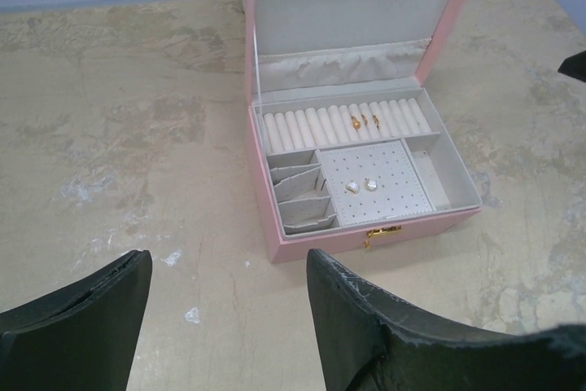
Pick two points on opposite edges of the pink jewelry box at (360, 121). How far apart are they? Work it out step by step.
Actual size ≈ 23.5 cm
Endpoints: (248, 132), (438, 115)
Size in the image = sqrt((438 - 248)^2 + (132 - 115)^2) = 191 px
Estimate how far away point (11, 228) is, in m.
0.41
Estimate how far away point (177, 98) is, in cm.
50.9
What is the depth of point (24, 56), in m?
0.53
